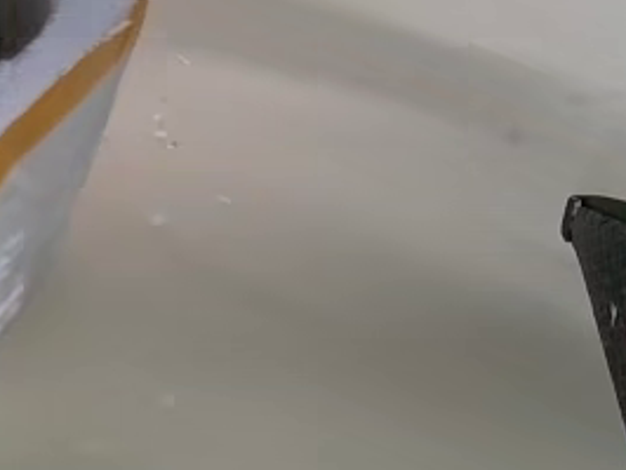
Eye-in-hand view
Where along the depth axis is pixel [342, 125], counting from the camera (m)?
0.391 m
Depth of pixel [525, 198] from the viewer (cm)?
39.3 cm
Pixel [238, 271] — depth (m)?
0.311 m
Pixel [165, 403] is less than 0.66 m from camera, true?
yes
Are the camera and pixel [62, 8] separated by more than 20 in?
no
